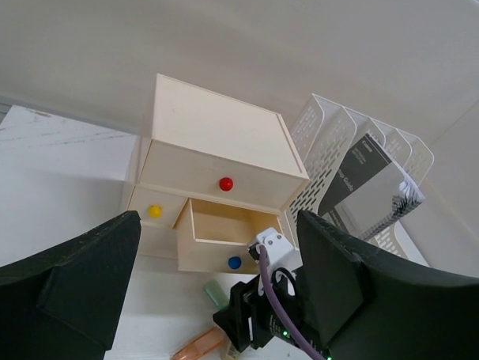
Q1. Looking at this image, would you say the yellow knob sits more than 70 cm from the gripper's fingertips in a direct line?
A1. no

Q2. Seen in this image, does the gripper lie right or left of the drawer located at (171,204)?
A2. right

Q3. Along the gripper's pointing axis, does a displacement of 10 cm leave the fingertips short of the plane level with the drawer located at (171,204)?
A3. yes

